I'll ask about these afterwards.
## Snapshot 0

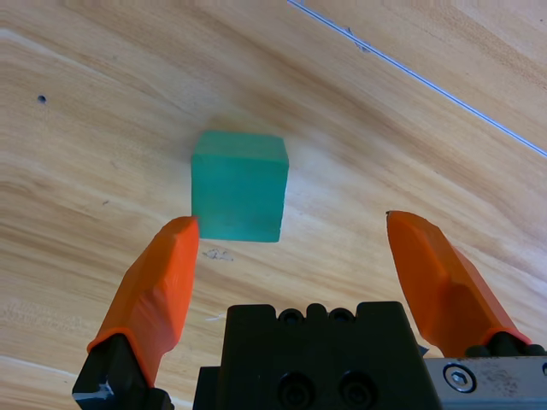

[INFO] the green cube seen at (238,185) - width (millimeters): 41
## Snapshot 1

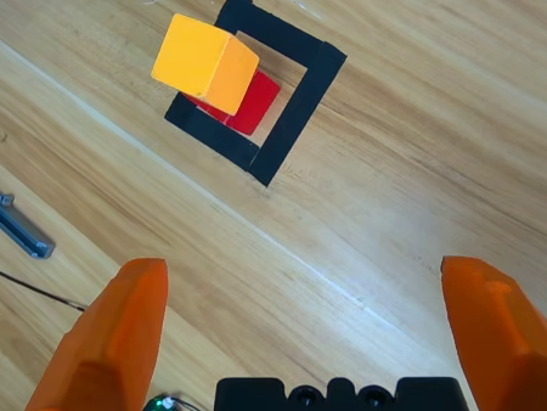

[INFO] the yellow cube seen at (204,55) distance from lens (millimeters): 258
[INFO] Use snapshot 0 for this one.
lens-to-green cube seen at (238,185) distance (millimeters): 146
